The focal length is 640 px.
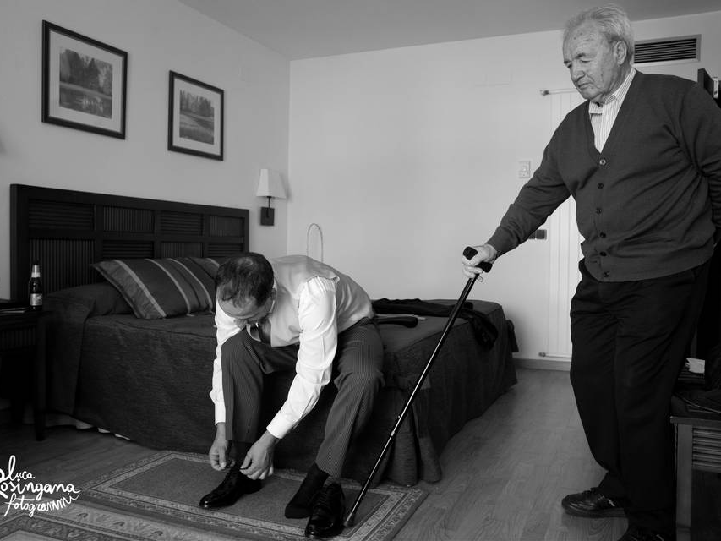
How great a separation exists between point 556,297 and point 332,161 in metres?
2.16

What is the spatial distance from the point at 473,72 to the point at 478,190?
0.92 m

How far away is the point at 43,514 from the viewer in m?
2.09

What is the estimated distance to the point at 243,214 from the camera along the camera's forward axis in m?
4.87

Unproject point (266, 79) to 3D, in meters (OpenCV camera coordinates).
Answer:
(-0.77, -1.56, 5.22)

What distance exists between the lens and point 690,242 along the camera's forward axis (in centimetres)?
172

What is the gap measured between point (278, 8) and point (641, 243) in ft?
11.0

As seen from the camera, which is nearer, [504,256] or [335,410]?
[335,410]

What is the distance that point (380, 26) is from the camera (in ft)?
15.4

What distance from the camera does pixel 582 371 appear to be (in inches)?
79.4

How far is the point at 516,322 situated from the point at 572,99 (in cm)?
168

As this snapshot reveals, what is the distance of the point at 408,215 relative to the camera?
5196mm

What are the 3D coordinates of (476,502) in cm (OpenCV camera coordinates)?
(40, 80, 222)

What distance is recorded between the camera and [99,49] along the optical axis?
3601 mm

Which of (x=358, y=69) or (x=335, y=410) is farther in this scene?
(x=358, y=69)

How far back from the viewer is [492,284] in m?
4.90

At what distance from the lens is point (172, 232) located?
4.15 meters

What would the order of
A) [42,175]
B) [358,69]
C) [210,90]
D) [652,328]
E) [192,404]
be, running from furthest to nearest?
1. [358,69]
2. [210,90]
3. [42,175]
4. [192,404]
5. [652,328]

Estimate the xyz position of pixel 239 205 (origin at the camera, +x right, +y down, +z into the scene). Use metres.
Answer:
(-0.93, -0.50, 4.89)

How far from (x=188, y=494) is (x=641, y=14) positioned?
4.14m

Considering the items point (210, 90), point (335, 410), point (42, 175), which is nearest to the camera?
point (335, 410)

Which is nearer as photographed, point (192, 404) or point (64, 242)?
point (192, 404)

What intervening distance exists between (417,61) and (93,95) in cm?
260
